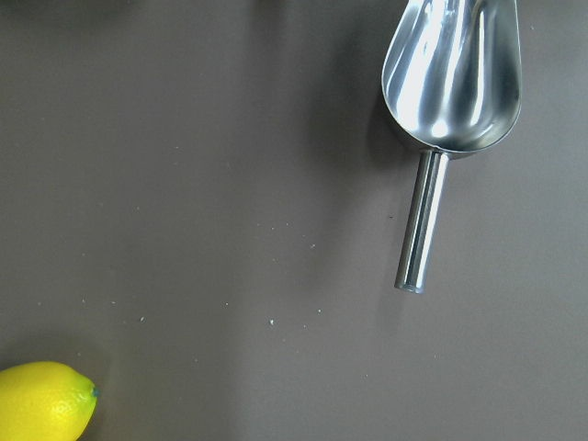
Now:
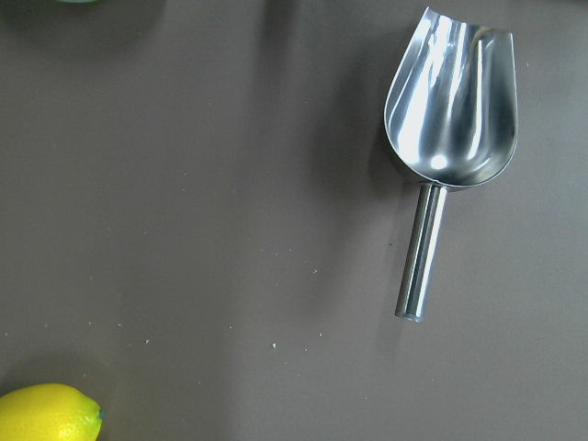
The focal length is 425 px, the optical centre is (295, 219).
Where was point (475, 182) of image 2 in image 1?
[477, 148]
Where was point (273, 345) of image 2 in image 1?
[271, 322]
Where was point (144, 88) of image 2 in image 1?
[134, 59]
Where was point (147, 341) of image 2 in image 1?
[142, 318]
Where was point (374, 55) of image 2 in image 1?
[371, 21]
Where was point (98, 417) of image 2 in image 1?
[93, 395]
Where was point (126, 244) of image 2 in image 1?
[118, 220]
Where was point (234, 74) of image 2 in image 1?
[227, 43]
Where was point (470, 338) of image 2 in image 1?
[474, 313]
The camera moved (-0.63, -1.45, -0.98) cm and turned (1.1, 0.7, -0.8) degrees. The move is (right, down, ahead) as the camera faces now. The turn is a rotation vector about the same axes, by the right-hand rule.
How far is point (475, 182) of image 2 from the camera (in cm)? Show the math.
Same point in image 1: (477, 148)
Lens distortion: small
Without the rotation = (477, 148) rotated by (-1.1, -0.7, 0.8) degrees = (471, 159)
Shift in y = 159 - 182 = -23 px
Pixels from centre = 159 - 219 = -60 px
Depth = (focal length * move down - pixels from centre * move ahead) / shift = (425 * (-1.45) - (-60) * (-0.98)) / (-23) = (-616.25 - 58.8) / (-23) = -675.05 / (-23) = 29.3 cm
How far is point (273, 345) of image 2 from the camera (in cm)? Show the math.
Same point in image 1: (271, 322)
Lens distortion: small
Without the rotation = (271, 322) rotated by (-1.1, -0.7, 0.8) degrees = (264, 330)
Shift in y = 330 - 345 = -15 px
Pixels from centre = 330 - 219 = 111 px
Depth = (focal length * move down - pixels from centre * move ahead) / shift = (425 * (-1.45) - 111 * (-0.98)) / (-15) = (-616.25 - (-108.78)) / (-15) = -507.47 / (-15) = 33.8 cm
